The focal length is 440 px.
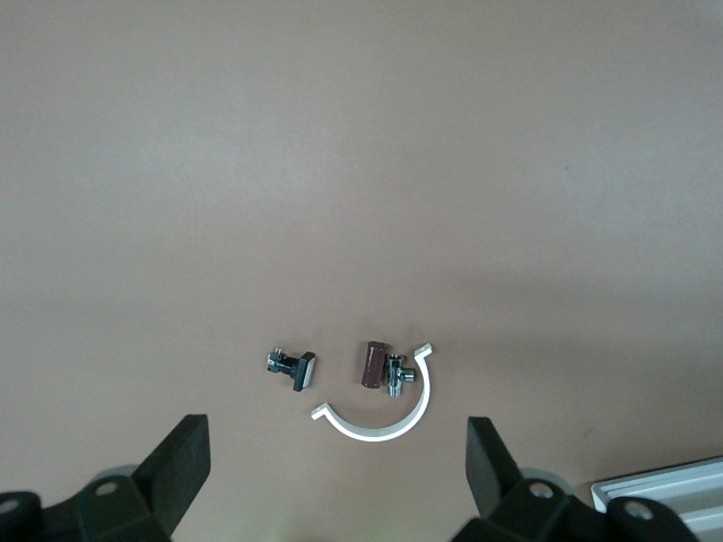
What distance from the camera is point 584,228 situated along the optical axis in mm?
598

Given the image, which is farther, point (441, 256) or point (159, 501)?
point (441, 256)

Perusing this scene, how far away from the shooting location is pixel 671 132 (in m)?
0.576

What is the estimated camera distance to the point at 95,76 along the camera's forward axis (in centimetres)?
59.4

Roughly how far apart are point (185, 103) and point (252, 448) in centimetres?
50.9

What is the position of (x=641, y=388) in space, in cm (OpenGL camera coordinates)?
(39.8, -16.3, -62.5)

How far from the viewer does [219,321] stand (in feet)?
2.088

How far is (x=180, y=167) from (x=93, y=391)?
36.5 centimetres

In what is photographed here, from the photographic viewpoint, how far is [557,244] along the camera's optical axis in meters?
0.602

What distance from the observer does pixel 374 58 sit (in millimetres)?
578

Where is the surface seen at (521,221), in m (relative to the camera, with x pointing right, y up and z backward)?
(0.215, 0.074, -0.600)

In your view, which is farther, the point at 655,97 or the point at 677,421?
the point at 677,421

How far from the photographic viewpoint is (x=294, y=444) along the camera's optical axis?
65.8 cm

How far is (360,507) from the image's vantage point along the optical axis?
668mm

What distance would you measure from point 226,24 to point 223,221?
263 millimetres

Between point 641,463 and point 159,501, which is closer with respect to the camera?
point 159,501

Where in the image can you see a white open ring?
[395,431]

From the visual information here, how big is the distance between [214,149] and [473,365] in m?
0.476
